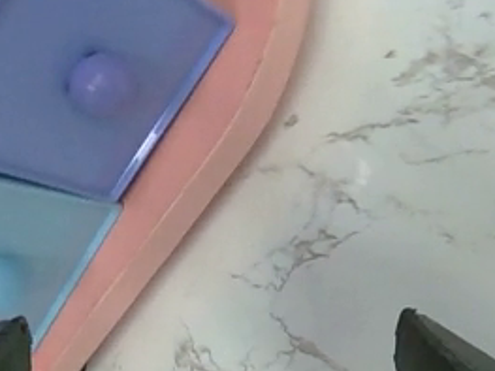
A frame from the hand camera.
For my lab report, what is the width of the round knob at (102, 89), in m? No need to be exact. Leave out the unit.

0.02

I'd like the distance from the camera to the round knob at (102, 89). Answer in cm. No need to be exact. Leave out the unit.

21

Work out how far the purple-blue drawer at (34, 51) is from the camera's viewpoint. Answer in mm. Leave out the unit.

202

